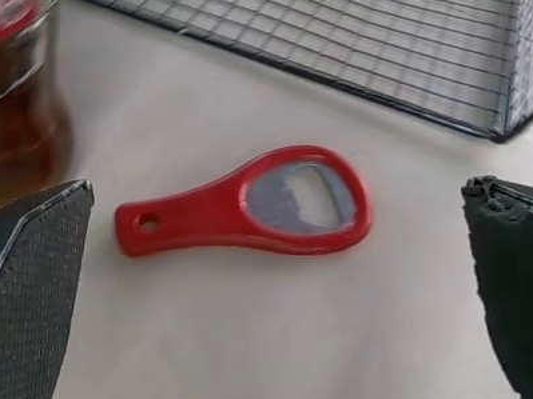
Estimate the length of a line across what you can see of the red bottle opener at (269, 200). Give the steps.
Real span ≈ 8.1 cm
Endpoints: (140, 202), (368, 199)
Span in pixels = √((368 - 140)² + (202 - 199)²) = 228 px
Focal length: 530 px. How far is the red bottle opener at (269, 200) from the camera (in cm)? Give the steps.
Distance from the camera = focal length × real span / span in pixels = 530 × 8.1 / 228 = 18.8 cm
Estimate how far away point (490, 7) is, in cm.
27.3
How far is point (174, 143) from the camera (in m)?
0.204
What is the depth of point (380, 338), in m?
0.162
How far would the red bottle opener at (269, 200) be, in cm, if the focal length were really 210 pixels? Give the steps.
Distance from the camera = focal length × real span / span in pixels = 210 × 8.1 / 228 = 7.5 cm
